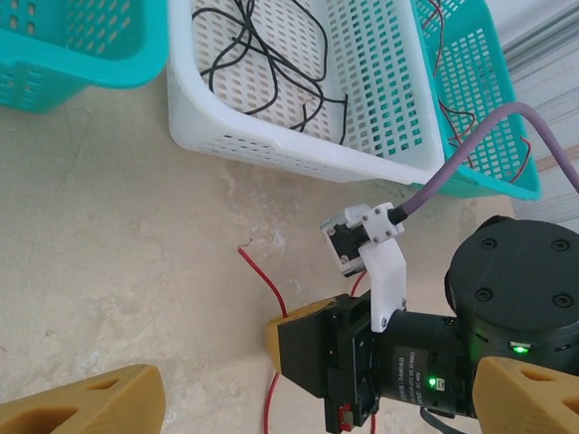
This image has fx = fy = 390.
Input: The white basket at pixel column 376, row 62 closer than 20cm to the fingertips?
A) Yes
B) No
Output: B
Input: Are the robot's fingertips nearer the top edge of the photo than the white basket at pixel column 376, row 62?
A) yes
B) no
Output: B
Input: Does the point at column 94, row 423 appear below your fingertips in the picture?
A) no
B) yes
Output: B
